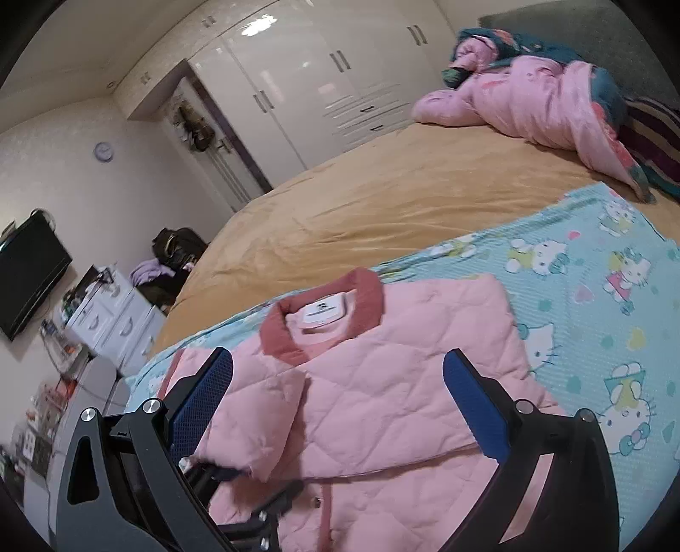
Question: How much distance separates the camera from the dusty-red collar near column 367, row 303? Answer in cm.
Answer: 39.5 centimeters

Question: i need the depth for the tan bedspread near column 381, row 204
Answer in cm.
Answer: 71.0 centimeters

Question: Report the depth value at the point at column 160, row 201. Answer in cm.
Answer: 216.8 centimeters

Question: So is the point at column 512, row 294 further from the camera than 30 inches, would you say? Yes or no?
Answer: no

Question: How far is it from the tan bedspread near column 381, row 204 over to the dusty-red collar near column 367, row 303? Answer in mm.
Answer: 409 millimeters

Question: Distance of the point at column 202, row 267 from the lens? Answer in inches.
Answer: 43.2 inches

